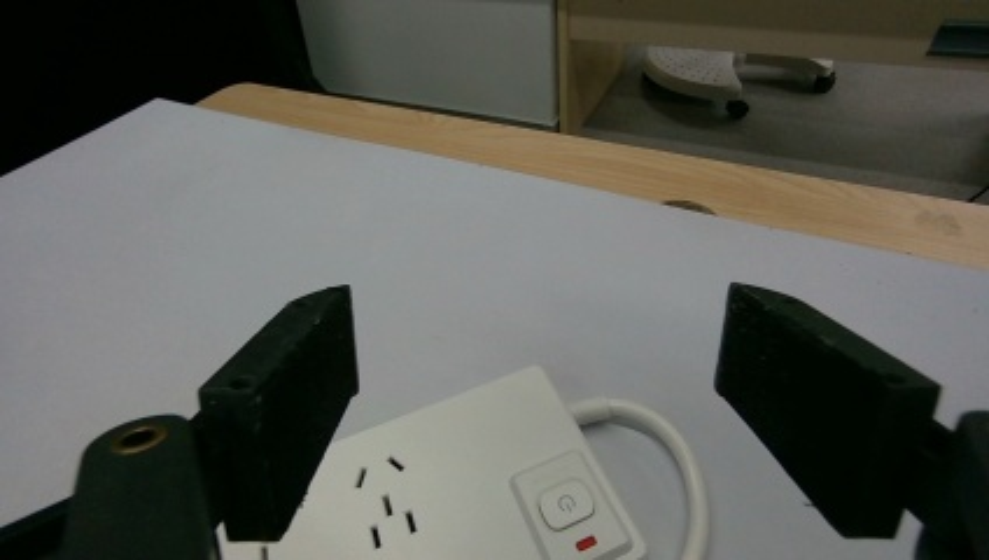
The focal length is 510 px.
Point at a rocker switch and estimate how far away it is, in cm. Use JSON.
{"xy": [565, 502], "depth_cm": 17.4}
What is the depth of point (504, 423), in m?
0.199
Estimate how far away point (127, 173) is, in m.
0.430
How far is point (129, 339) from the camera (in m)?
0.285
